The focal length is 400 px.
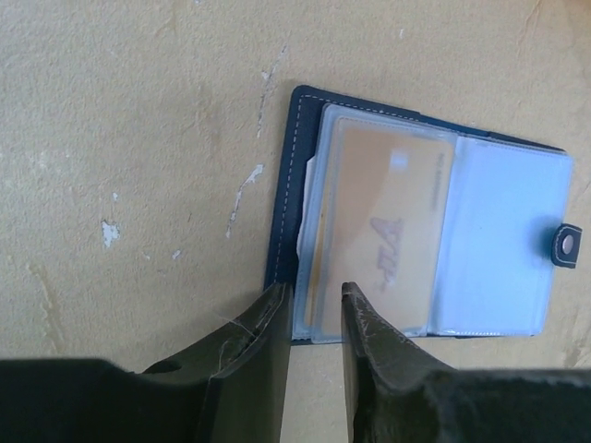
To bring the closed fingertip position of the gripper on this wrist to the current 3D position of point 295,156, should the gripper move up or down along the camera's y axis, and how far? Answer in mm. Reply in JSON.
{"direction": "up", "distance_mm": 51}

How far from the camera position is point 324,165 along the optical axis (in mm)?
155

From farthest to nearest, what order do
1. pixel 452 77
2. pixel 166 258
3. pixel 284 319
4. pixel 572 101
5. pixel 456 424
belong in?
pixel 572 101
pixel 452 77
pixel 166 258
pixel 284 319
pixel 456 424

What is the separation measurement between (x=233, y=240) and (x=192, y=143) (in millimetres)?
38

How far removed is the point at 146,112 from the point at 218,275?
63mm

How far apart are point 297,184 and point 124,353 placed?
88 millimetres

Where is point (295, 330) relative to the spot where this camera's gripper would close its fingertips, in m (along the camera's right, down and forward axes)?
(-0.007, 0.018, 0.014)

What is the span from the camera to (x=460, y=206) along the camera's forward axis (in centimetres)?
17.6

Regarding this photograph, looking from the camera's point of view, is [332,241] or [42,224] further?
[332,241]

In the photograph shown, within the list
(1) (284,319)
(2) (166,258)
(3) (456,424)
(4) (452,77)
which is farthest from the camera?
(4) (452,77)

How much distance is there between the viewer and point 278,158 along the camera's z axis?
0.513ft

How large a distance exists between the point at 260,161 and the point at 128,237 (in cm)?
5.4

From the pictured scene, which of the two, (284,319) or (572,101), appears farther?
(572,101)

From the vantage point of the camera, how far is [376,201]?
0.537 ft

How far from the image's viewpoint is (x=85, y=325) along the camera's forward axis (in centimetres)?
14.3

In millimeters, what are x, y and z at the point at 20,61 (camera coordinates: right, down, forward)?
(-81, -48, 126)

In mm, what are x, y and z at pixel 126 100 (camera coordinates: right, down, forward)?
(-55, -40, 137)

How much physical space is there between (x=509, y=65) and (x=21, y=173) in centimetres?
20.8

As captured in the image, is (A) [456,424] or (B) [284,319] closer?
(A) [456,424]

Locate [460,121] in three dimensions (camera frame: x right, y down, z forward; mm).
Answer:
(78, -48, 182)

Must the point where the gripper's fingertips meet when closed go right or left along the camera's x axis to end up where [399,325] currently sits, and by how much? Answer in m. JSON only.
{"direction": "right", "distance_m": 0.040}

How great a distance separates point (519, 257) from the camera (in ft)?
0.62

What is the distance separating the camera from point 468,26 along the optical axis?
175mm

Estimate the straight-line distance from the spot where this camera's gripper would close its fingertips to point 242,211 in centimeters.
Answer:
4.1

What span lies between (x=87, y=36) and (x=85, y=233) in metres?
0.06

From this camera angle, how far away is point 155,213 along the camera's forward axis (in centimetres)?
14.5

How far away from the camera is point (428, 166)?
0.17 m
